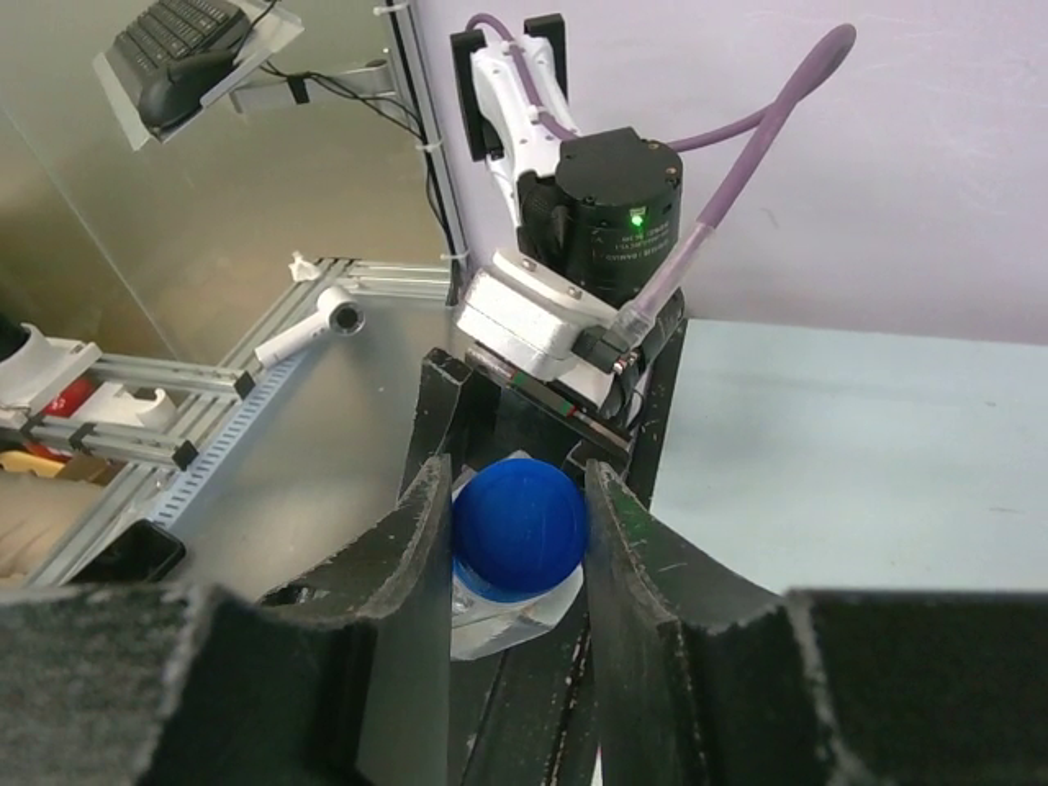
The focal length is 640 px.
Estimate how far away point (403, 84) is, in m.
0.757
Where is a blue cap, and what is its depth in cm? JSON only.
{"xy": [518, 523], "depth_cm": 12.7}
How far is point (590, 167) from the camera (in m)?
0.285
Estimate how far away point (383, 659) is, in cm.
6.2
